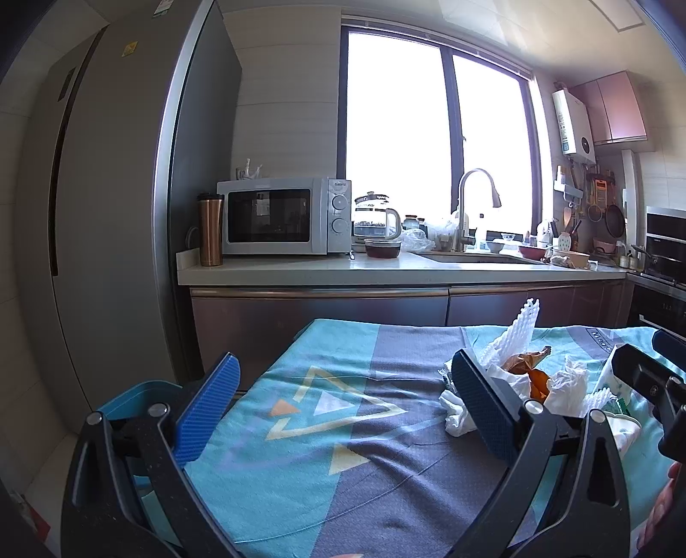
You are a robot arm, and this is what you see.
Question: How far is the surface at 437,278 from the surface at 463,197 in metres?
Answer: 0.697 meters

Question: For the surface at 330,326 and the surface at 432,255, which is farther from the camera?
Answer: The surface at 432,255

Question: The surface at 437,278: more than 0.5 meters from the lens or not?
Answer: Yes

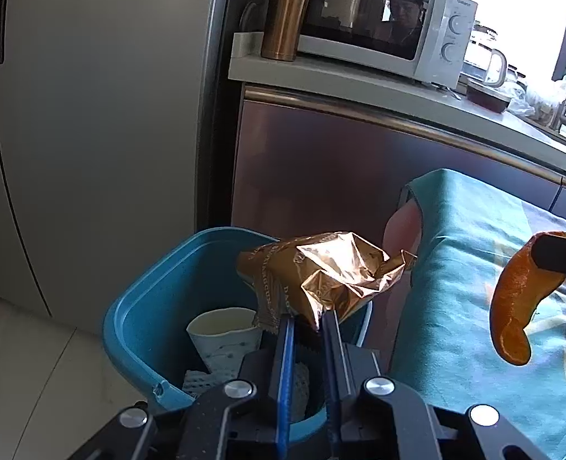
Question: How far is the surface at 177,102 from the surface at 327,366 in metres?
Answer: 0.504 meters

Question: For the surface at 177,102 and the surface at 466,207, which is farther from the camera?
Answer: The surface at 177,102

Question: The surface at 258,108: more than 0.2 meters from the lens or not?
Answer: Yes

